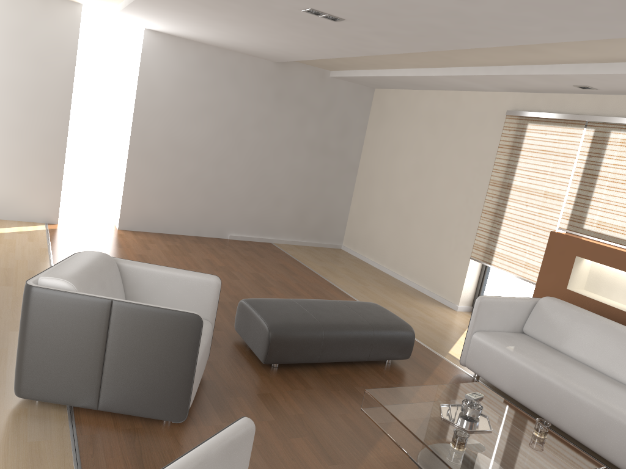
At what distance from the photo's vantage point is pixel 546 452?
2782 mm

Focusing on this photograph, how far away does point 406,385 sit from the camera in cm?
399

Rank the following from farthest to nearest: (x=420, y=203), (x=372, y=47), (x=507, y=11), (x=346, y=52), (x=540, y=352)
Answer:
(x=420, y=203) → (x=346, y=52) → (x=372, y=47) → (x=540, y=352) → (x=507, y=11)

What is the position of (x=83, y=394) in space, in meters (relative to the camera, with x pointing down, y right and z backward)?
(0.82, -1.18, -2.79)

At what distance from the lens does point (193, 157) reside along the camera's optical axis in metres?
7.18

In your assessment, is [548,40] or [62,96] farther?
[62,96]

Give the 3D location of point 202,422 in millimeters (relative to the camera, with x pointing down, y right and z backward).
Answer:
(1034, -610, -2982)

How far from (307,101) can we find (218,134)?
138cm

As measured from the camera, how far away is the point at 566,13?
111 inches

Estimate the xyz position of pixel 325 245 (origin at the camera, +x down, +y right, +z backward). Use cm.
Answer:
(18, 19, -843)

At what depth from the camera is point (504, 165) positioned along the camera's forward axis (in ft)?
19.1

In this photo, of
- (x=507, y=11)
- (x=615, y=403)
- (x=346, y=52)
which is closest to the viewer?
(x=507, y=11)

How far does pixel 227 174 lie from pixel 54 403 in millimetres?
4951

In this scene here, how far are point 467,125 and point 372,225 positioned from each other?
84.0 inches

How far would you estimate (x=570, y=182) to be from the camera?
543cm

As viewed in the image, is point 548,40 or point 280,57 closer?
point 548,40

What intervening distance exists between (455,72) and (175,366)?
4.17 metres

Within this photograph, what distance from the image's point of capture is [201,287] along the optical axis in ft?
11.3

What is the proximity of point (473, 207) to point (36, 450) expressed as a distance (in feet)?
16.5

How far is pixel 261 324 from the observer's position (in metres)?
3.79

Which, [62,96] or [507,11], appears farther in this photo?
[62,96]

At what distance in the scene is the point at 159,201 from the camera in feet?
23.4

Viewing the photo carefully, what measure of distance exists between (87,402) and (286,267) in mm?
4035
